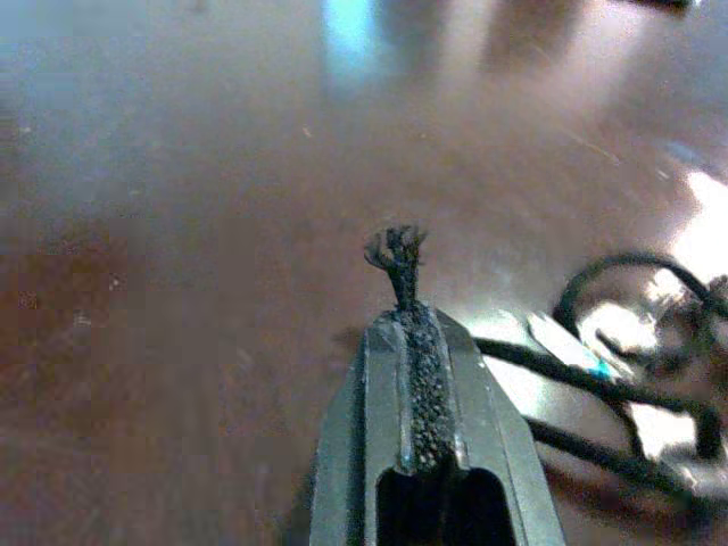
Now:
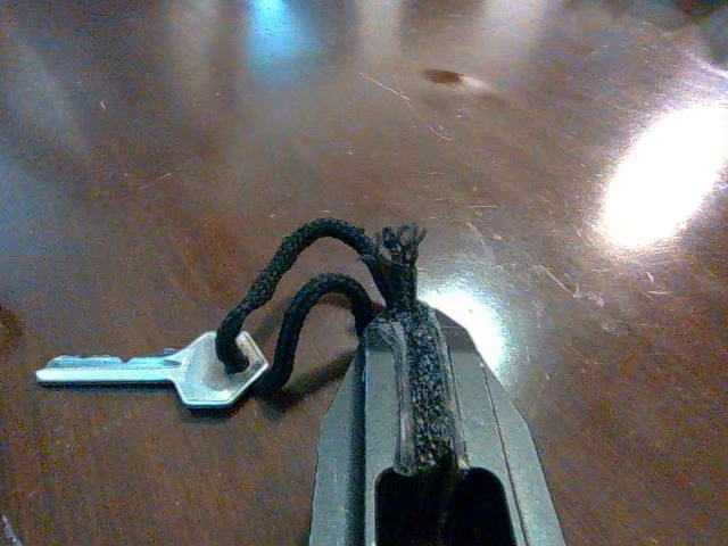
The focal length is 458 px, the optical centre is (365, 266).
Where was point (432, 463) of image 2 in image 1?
on the gripper
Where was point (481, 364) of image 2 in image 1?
on the gripper
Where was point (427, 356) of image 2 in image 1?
on the gripper
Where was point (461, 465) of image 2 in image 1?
on the gripper
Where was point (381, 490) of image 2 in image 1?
on the gripper
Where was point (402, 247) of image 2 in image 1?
on the gripper
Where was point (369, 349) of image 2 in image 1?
on the gripper
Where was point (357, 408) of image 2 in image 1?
on the gripper
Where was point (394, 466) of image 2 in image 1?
on the gripper
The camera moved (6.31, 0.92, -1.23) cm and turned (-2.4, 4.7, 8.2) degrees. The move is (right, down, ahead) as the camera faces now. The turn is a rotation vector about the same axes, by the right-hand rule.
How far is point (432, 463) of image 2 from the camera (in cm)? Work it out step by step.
Same point in image 1: it moves with the camera, so can't triangulate
Estimated depth: about 6.7 cm
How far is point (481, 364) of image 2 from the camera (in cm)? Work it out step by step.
Same point in image 1: it moves with the camera, so can't triangulate
Estimated depth: about 8.3 cm
